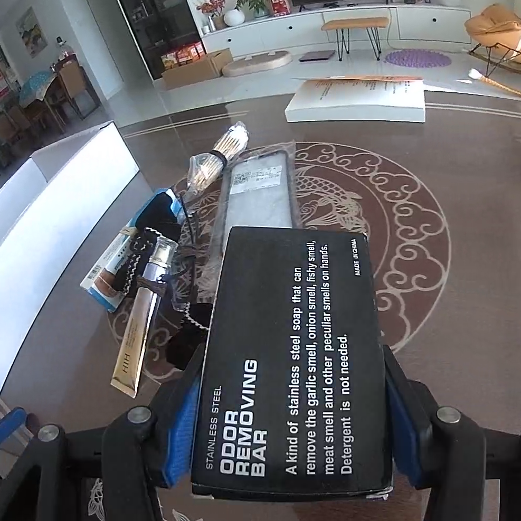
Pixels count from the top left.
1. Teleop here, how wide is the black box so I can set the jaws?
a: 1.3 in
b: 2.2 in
b
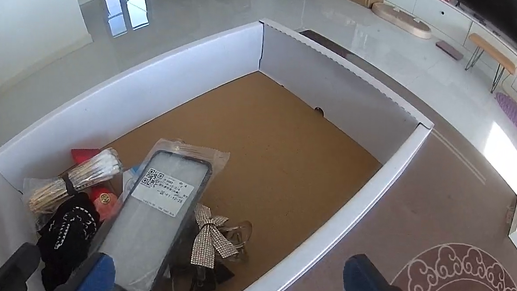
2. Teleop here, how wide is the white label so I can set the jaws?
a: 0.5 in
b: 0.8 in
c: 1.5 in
c
